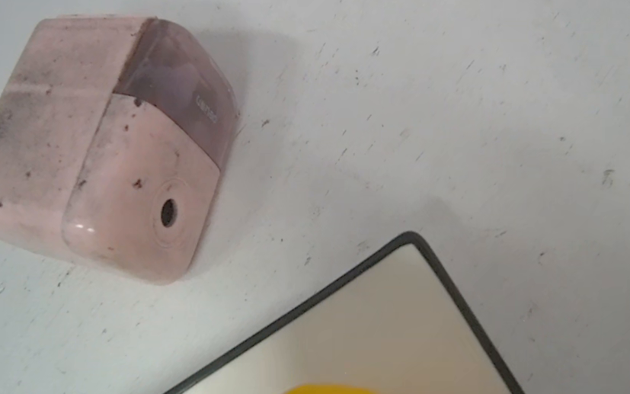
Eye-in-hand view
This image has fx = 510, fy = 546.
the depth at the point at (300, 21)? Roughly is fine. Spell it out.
Two hundred eighteen millimetres.

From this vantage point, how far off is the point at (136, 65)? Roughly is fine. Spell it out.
One hundred fifty-six millimetres.

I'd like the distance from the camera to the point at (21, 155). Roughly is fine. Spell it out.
One hundred fifty-four millimetres.

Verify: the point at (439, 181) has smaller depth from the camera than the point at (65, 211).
No.

